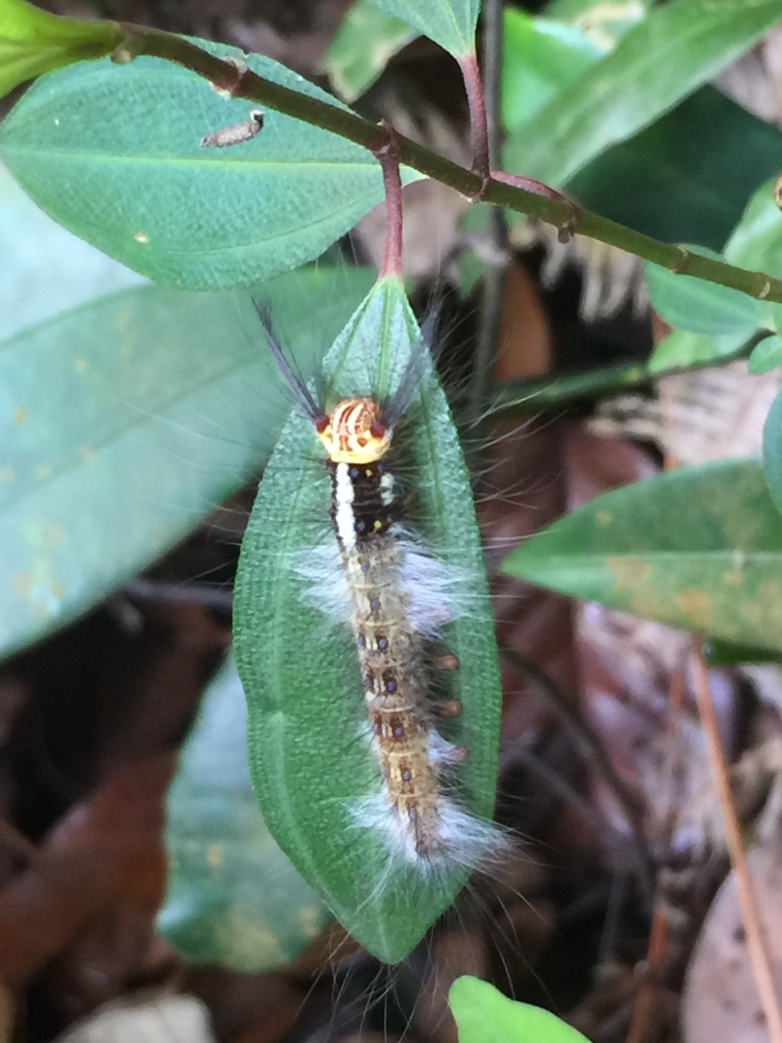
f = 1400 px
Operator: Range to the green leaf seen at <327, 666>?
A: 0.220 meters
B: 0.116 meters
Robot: B: 0.116 meters
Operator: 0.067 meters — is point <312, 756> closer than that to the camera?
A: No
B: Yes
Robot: A: No
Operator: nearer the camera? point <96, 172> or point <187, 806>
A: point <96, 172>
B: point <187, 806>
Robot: A: point <96, 172>
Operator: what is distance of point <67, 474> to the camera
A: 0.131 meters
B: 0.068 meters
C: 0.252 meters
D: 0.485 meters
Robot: A: 0.131 meters
